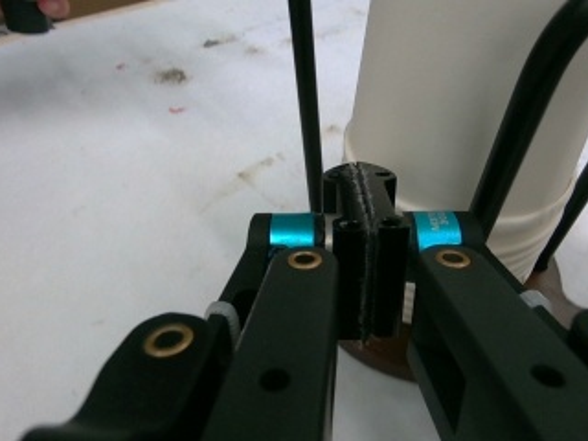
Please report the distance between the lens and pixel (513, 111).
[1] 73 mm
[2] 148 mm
[1]
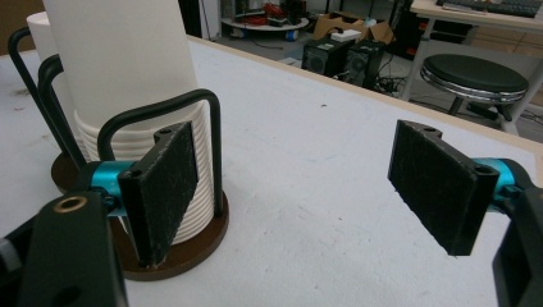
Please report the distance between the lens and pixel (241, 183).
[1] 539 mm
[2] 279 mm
[2]
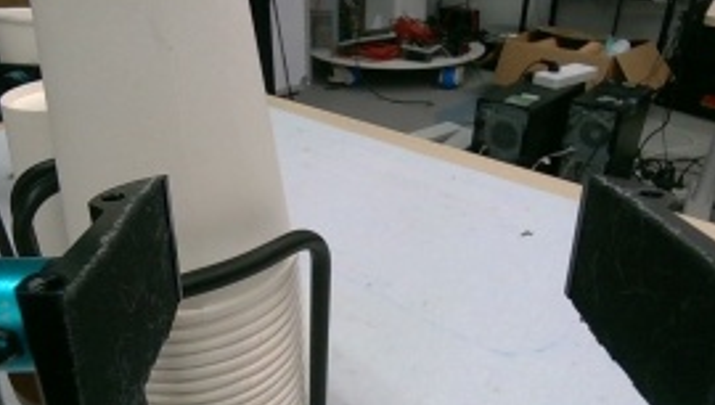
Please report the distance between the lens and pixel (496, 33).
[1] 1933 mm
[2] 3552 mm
[2]
